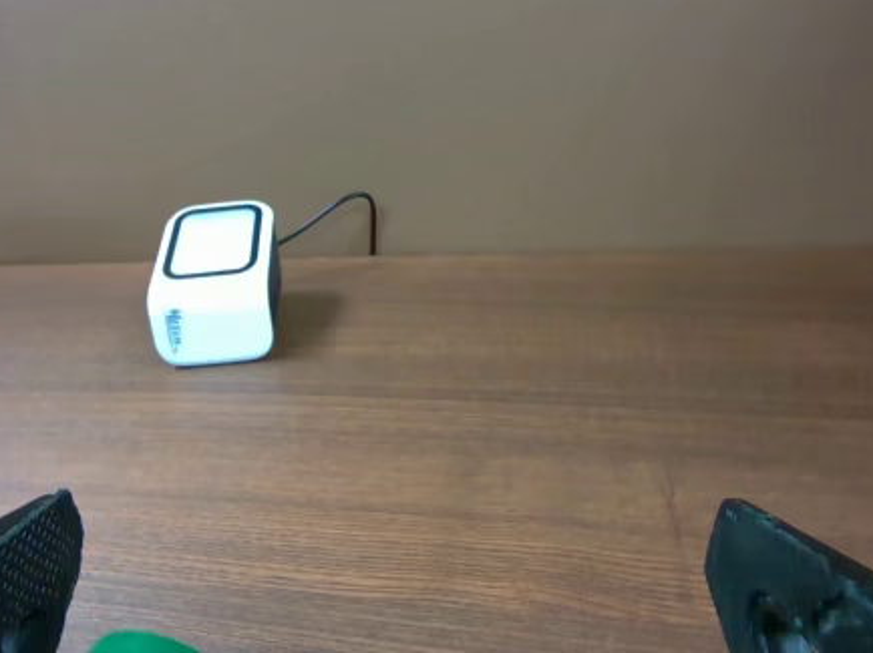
Question: What's the remaining forward stroke to the small white barcode scanner? Roughly is fine.
Answer: Around 36 cm forward.

Question: Operator check: the small white barcode scanner left or right of TCP?
Answer: left

